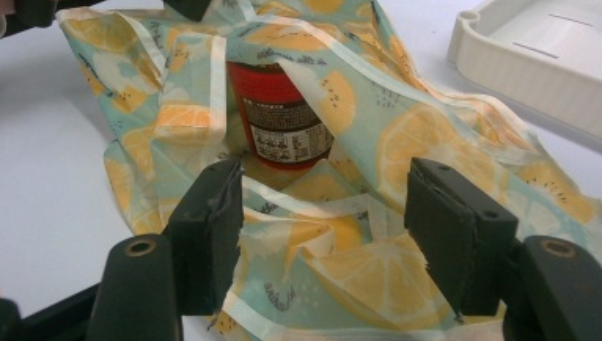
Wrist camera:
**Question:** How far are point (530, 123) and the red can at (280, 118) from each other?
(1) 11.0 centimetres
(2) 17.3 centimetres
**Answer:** (2)

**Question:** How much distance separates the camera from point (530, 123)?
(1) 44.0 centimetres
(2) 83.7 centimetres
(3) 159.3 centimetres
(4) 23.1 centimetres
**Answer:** (4)

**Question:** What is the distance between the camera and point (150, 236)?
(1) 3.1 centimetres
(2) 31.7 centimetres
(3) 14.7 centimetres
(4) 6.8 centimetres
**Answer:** (4)

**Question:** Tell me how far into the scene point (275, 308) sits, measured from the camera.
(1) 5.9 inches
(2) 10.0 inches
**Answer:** (1)

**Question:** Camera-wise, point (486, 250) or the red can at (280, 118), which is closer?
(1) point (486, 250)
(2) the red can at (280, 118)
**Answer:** (1)

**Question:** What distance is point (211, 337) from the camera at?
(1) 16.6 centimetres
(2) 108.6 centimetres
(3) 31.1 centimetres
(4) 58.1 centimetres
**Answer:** (1)

